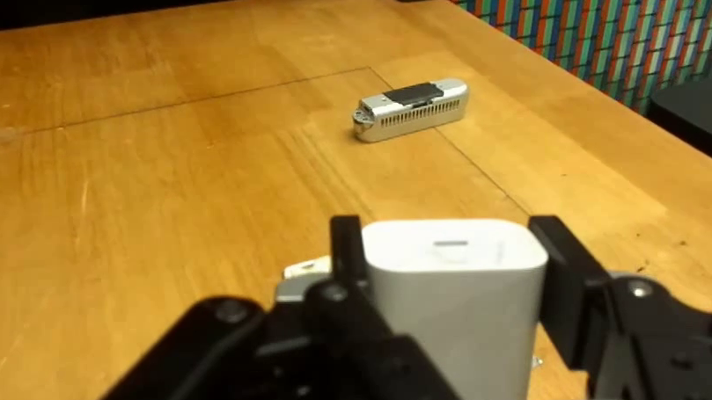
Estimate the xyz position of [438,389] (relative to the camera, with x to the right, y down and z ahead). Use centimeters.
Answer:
(1.1, 2.6, 8.9)

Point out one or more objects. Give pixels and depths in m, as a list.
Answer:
- white adaptor [457, 321]: 0.153 m

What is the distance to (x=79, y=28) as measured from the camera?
0.634 metres

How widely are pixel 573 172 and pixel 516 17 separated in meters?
0.678

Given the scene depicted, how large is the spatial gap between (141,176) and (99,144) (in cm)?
5.6

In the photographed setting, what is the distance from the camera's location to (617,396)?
101 millimetres

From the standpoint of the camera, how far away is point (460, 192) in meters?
0.396

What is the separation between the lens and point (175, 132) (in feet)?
1.509

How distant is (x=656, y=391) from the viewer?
0.088 metres

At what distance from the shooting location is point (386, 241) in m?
0.159

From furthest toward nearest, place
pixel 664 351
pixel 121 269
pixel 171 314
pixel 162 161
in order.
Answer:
pixel 162 161
pixel 121 269
pixel 171 314
pixel 664 351

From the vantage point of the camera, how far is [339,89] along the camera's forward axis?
51.8 cm

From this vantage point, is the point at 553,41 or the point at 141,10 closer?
the point at 141,10

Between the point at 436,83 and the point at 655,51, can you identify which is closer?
the point at 436,83

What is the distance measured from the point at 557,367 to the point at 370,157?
0.197m

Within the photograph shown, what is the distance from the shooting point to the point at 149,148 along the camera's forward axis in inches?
17.47

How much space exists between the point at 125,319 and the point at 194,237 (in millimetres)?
67

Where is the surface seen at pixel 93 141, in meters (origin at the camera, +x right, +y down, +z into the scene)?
(-0.183, -0.041, 0.451)
